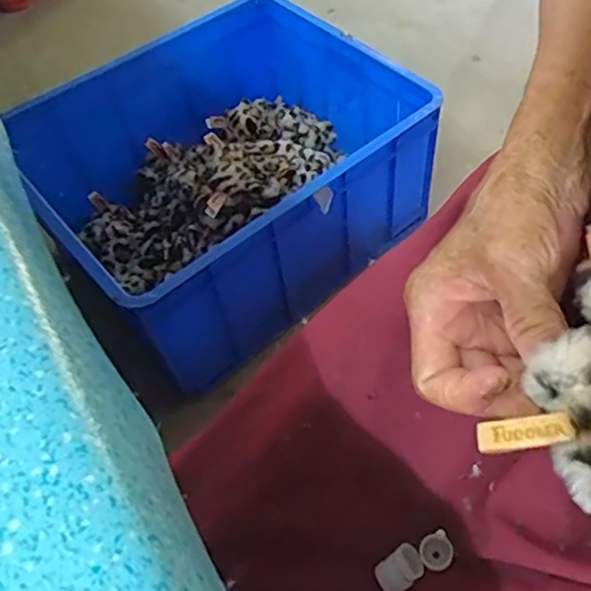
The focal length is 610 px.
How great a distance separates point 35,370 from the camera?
0.18 meters

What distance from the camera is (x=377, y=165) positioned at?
903mm

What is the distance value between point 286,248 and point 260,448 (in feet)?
1.89

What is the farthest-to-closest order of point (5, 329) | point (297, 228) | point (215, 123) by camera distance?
1. point (215, 123)
2. point (297, 228)
3. point (5, 329)

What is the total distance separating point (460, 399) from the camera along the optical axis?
0.819 feet

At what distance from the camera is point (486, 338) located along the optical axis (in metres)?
0.28

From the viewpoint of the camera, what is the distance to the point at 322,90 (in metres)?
1.18

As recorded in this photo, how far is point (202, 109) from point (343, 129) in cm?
27.7

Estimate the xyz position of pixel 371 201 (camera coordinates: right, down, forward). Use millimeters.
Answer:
(125, -154, 967)

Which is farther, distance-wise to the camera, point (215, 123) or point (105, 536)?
point (215, 123)

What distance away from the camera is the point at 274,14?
3.695 ft

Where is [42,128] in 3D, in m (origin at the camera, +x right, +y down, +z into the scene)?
(-0.403, -0.273, 1.005)

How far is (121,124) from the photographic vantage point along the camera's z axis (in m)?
1.10

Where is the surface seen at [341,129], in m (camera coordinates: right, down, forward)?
(0.092, -0.329, 1.172)

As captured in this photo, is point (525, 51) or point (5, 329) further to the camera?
point (525, 51)

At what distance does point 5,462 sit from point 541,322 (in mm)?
192

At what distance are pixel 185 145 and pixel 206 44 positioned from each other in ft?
0.63

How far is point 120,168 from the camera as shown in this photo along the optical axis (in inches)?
46.14

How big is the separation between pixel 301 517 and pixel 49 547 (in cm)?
19.1

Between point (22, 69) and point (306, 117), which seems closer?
point (306, 117)

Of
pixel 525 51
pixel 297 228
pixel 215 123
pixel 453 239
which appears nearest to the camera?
pixel 453 239

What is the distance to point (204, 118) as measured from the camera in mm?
1175
